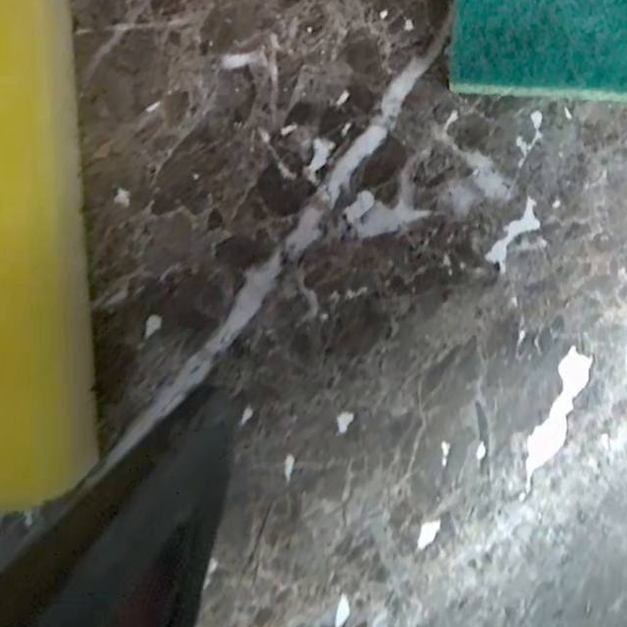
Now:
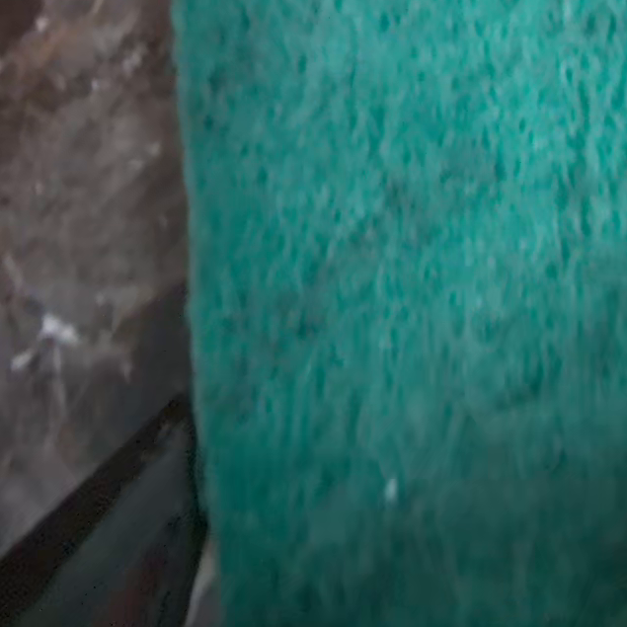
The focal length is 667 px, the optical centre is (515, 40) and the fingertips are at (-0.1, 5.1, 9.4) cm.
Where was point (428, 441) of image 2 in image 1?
out of view
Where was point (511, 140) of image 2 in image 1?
out of view
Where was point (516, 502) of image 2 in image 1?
[601, 13]
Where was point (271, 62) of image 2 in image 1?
out of view
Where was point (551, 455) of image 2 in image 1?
out of view
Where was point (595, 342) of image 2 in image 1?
out of view
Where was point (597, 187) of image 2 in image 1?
out of view
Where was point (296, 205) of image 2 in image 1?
out of view
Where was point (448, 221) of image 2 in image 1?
out of view
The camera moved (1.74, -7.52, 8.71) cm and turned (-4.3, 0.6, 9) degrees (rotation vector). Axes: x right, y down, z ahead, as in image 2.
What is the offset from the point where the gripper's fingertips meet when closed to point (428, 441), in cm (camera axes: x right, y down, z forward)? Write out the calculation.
In image 1: out of view, so can't triangulate
Depth ≈ 8.2 cm
Right of the camera ≈ -1.1 cm
Down from the camera ≈ 4.6 cm
Offset = (right, down, depth) - fingertips = (-1.1, 4.6, 8.2) - (-0.1, 5.1, 9.4) = (-1.0, -0.5, -1.2) cm
Between the fingers? yes
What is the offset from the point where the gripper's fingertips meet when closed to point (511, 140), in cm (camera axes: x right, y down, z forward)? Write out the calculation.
In image 1: out of view, so can't triangulate
Depth ≈ 8.7 cm
Right of the camera = (x - centre x) * depth / focal length = (511 - 515) * 8.7 / 667 = -0.1 cm
Down from the camera = (y - centre y) * depth / focal length = (140 - 40) * 8.7 / 667 = 1.3 cm
Offset = (right, down, depth) - fingertips = (-0.1, 1.3, 8.7) - (-0.1, 5.1, 9.4) = (0.0, -3.8, -0.7) cm
Between the fingers? no
